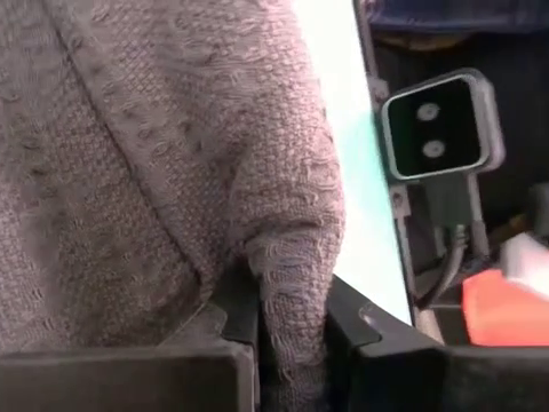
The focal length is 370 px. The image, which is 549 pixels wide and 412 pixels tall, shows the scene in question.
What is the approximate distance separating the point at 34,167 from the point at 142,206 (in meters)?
0.03

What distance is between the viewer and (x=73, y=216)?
10.5 cm

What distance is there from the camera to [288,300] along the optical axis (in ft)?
0.24

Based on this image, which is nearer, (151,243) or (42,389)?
(42,389)

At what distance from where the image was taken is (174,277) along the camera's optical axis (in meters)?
0.11

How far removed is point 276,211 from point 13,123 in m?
0.08

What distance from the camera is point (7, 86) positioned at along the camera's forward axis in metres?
0.10

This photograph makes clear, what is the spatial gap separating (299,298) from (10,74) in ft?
0.33

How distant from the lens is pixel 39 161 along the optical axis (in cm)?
10.2

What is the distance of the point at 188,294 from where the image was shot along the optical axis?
10.9cm

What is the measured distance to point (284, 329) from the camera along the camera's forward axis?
0.07 metres

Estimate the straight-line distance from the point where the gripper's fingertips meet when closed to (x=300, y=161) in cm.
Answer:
3.8

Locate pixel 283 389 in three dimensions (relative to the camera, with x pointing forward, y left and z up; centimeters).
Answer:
(7.0, -0.2, -3.5)

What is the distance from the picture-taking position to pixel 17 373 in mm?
34

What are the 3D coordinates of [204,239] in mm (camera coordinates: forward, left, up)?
(106, 20, -10)

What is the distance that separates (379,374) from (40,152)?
0.10 metres

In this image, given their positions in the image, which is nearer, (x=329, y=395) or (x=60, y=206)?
(x=329, y=395)

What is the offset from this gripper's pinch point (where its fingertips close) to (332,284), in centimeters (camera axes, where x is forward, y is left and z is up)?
(-2.4, -1.2, 0.2)

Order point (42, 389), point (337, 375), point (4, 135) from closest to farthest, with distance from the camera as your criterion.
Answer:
point (42, 389) < point (337, 375) < point (4, 135)

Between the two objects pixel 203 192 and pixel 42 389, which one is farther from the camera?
pixel 203 192

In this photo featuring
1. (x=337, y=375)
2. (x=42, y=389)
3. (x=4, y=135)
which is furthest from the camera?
(x=4, y=135)

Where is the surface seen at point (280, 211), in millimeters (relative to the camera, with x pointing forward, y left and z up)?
(87, -1, -1)

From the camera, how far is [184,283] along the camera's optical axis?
0.357ft
